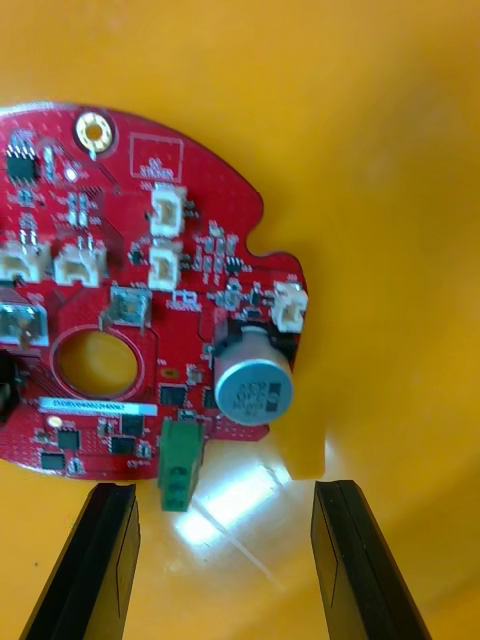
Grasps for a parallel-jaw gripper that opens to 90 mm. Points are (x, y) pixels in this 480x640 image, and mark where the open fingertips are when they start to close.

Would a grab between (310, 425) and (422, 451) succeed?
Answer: No

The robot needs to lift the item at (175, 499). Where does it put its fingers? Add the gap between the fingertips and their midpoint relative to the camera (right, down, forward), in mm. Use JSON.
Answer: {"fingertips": [[111, 437], [237, 466]], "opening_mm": 33, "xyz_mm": [-14, 36, 98]}

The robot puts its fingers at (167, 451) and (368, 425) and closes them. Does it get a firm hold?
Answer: No

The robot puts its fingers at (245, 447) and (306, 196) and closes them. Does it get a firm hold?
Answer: Yes

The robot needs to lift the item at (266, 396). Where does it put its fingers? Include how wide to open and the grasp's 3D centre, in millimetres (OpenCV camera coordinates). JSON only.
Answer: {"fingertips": [[179, 342], [330, 357]], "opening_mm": 34, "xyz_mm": [6, 9, 86]}

